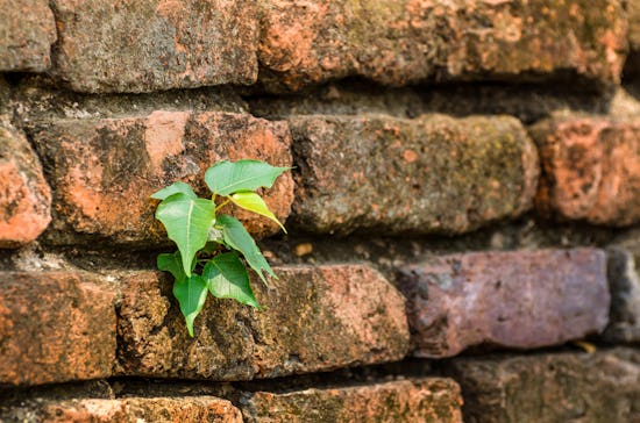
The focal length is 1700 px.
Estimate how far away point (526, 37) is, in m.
1.50
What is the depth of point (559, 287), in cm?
152.1
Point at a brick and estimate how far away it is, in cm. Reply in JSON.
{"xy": [270, 332], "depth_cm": 129.1}
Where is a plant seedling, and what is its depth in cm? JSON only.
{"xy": [214, 235], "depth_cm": 125.4}
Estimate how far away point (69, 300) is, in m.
1.17
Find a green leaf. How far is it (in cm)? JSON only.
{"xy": [241, 176], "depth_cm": 124.6}
